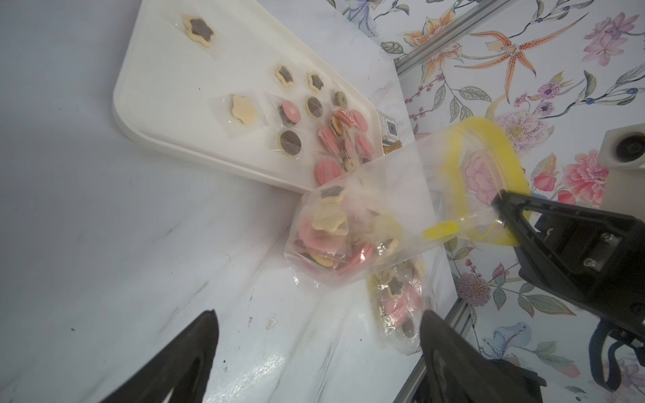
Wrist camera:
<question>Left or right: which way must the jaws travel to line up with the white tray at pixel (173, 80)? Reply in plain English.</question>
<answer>With the gripper as reference, the white tray at pixel (173, 80) sits to the left.</answer>
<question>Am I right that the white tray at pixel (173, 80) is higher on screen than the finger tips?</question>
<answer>Yes.</answer>
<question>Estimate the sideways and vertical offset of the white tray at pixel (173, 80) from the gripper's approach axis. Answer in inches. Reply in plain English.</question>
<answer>Aligning the claw with the white tray at pixel (173, 80) in gripper coordinates takes 5.4 in left and 3.3 in up.</answer>
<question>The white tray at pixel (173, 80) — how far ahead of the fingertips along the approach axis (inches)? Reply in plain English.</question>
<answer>The forward distance from the fingertips along the gripper's axis to the white tray at pixel (173, 80) is 6.8 in.</answer>
